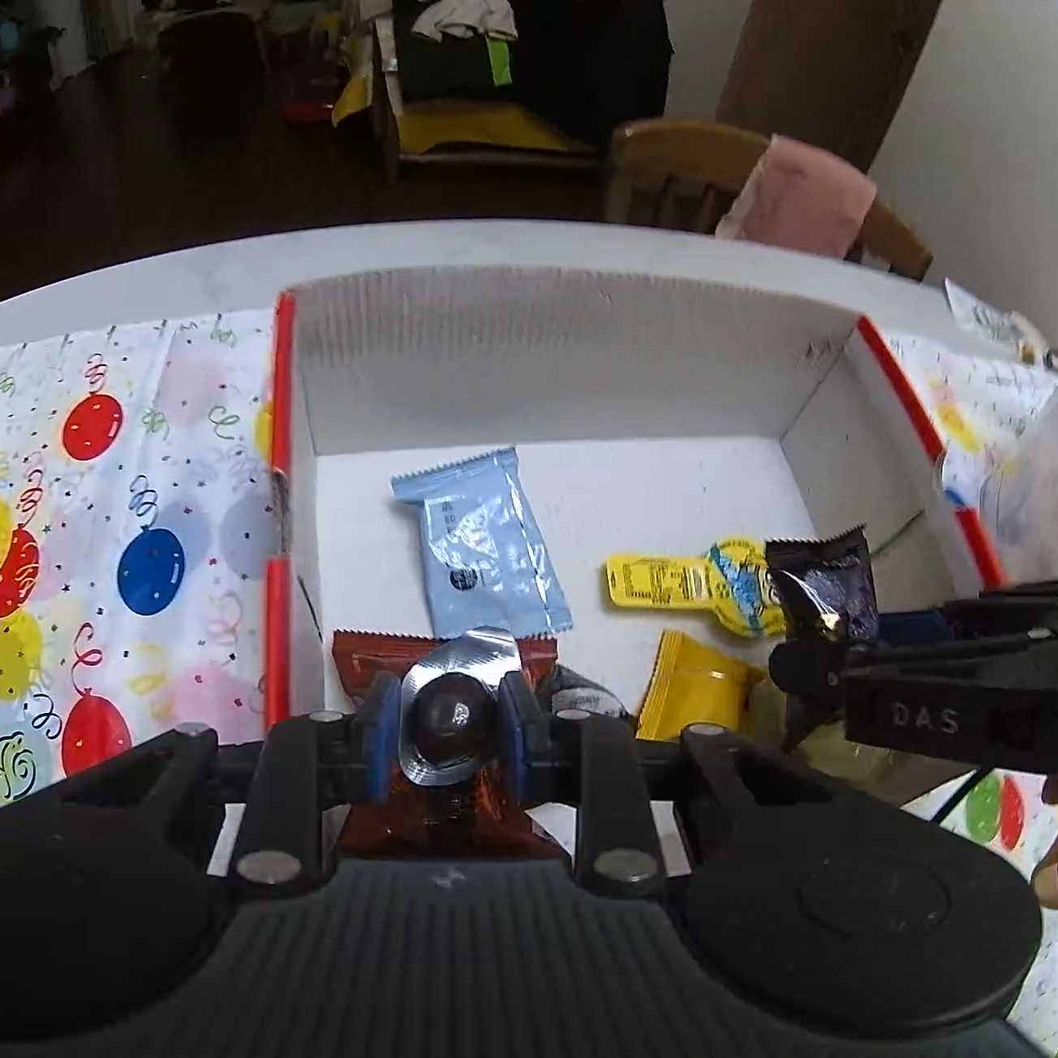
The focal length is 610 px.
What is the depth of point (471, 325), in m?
0.247
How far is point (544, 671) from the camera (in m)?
0.234
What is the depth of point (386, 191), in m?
1.663
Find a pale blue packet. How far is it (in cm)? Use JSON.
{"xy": [488, 570], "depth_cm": 26.6}
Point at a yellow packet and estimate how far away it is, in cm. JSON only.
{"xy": [697, 684], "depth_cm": 24.8}
